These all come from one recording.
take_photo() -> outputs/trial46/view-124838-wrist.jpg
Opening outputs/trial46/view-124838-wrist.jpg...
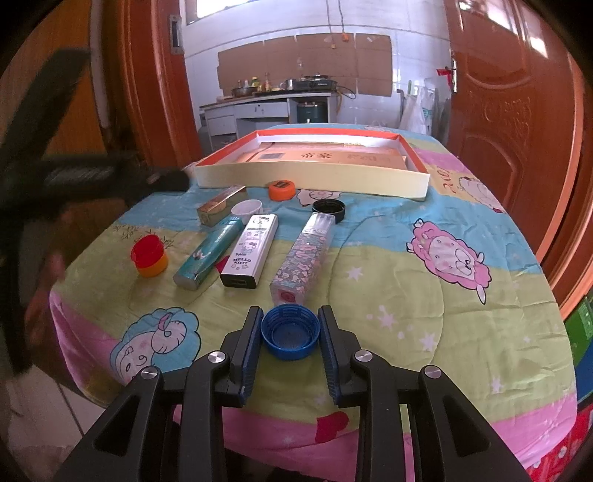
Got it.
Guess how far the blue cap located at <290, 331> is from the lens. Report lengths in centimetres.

11 cm.

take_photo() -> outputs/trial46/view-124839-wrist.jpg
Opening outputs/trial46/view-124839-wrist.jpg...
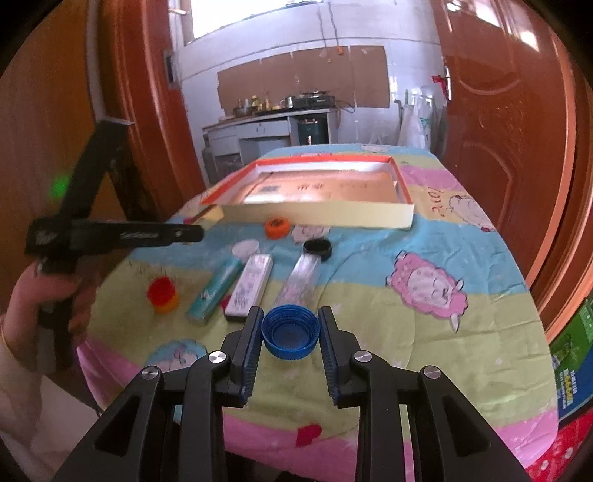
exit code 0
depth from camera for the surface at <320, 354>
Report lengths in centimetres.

15 cm.

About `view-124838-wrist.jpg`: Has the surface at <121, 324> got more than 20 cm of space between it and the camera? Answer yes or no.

No.

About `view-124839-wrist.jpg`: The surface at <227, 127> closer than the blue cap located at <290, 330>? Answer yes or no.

No.

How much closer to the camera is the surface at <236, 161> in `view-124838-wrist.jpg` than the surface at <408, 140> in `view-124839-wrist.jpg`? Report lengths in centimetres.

90 cm.

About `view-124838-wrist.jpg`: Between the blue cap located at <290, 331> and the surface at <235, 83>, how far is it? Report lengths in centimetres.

269 cm.

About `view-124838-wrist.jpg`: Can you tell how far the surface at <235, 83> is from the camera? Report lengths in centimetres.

192 cm.

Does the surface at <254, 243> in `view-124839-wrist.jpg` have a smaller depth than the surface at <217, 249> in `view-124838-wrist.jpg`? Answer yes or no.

No.

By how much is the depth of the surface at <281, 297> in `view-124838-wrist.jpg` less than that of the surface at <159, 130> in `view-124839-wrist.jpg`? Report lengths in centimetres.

20 cm.

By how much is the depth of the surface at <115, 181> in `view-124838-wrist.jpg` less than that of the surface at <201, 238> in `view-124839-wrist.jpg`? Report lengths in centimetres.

15 cm.

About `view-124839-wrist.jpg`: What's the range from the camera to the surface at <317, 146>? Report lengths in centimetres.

71 cm.

